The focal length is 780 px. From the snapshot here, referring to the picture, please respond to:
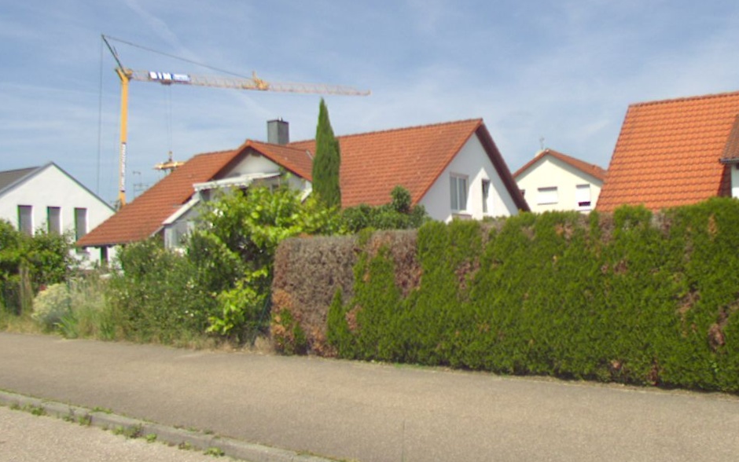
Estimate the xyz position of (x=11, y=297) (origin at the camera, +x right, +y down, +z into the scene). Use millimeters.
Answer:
(-8653, 1567, 19155)

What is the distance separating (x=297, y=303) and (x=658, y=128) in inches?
604

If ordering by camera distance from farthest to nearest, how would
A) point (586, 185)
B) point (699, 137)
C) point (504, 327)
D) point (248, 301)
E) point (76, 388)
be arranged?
point (586, 185) > point (699, 137) > point (248, 301) > point (76, 388) > point (504, 327)

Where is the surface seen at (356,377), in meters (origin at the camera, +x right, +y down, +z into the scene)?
(-0.14, 1.66, 9.07)

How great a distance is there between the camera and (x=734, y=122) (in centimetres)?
2114

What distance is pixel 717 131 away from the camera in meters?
21.3

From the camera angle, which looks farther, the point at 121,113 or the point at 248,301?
the point at 121,113

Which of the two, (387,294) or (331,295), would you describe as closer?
(387,294)

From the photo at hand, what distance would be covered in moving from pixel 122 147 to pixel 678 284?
53.8m

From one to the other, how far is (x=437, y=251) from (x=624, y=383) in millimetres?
2710

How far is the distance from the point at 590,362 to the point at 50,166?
3651 centimetres

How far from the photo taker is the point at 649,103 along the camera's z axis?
2392 cm

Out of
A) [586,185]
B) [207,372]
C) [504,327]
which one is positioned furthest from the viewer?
[586,185]

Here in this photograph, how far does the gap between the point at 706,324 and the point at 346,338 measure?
4.65m

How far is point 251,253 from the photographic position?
1247 cm

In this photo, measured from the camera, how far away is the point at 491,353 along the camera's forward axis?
8.75 m

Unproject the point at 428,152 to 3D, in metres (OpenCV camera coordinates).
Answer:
(1.98, -2.51, 26.10)

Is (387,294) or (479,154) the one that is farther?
(479,154)

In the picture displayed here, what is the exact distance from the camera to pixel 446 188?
1007 inches

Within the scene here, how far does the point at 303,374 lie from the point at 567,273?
341 centimetres

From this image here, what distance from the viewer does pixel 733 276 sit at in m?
7.06

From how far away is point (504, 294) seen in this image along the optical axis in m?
8.64

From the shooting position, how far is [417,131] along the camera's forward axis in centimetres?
2849
